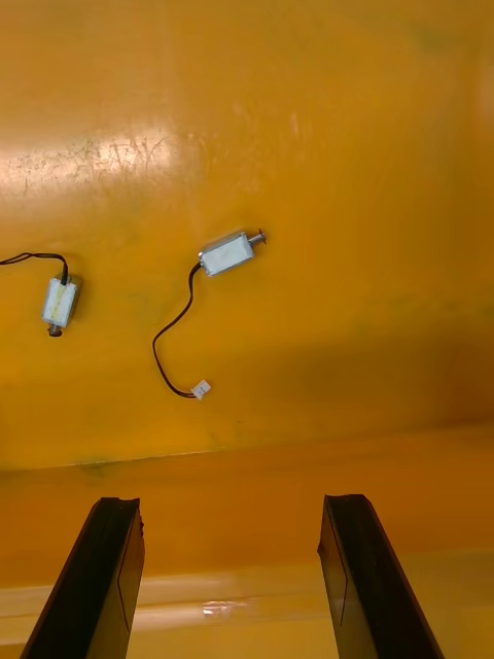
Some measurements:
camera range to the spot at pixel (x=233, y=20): 14.6 cm.
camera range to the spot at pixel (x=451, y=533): 14.9 cm.
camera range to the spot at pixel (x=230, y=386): 19.6 cm.
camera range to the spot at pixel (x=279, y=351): 19.0 cm.
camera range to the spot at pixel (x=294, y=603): 15.3 cm.
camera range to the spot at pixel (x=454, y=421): 20.0 cm.
